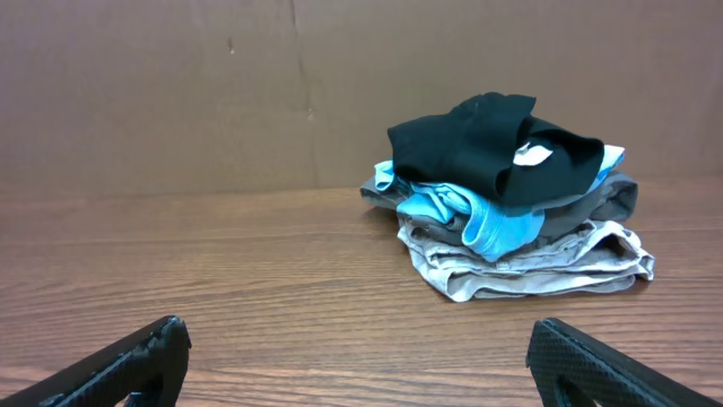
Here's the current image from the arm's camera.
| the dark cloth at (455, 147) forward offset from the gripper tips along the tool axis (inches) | 11.7 |
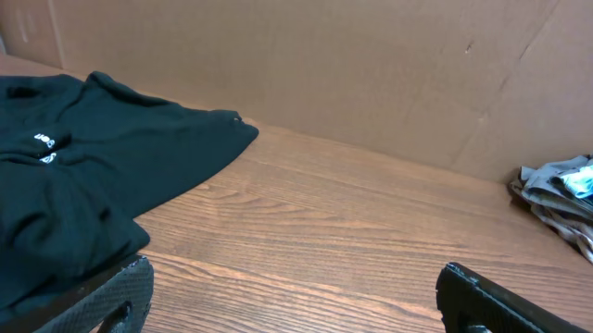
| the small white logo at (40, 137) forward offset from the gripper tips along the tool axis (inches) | 9.2 |
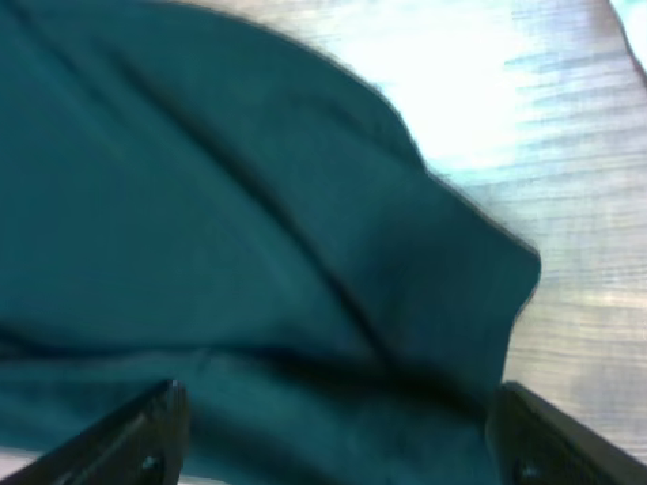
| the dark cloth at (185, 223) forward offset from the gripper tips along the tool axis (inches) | 6.8 |
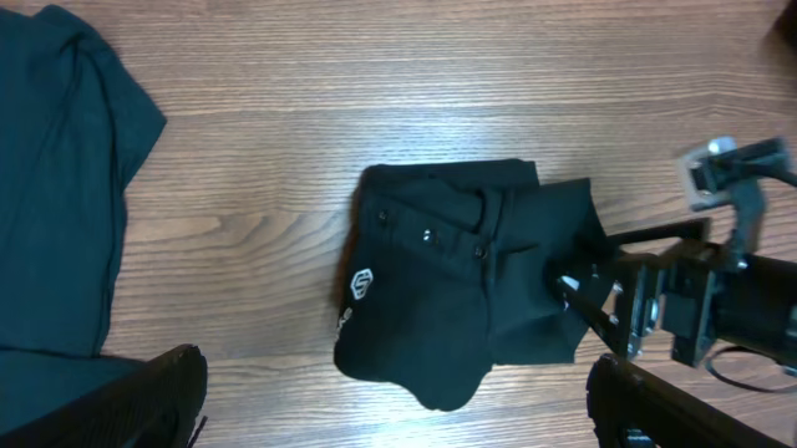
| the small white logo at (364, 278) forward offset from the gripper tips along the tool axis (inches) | 7.5 |
